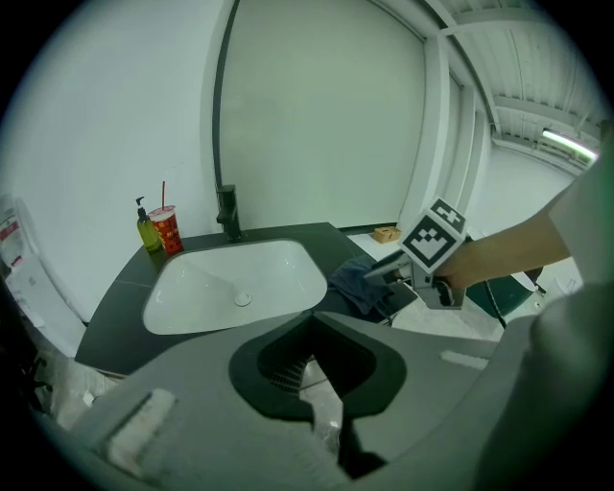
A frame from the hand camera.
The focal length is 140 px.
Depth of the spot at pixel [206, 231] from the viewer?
Approximately 555 millimetres.

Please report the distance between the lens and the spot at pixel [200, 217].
515 millimetres or so.

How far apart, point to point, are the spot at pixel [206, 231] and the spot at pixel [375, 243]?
Close to 1177 millimetres.

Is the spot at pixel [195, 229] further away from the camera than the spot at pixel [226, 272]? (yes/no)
Yes.

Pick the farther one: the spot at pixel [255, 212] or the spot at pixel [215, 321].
The spot at pixel [255, 212], by depth.

